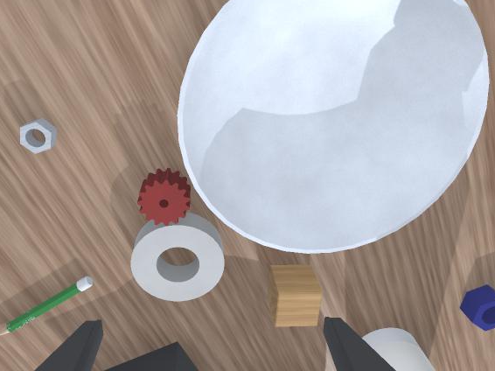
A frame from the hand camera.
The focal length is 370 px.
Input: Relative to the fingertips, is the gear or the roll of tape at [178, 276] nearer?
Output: the gear
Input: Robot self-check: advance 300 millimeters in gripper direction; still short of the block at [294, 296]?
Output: no
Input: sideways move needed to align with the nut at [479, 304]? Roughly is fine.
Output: right by 224 millimeters
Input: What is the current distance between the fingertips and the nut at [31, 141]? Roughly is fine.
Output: 178 millimeters
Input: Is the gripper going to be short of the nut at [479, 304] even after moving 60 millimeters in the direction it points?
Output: yes
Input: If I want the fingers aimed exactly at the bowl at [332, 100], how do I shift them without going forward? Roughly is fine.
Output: right by 80 millimeters, then up by 57 millimeters
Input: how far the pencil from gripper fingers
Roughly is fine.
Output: 213 millimeters
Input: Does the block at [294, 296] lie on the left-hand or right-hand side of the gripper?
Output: right
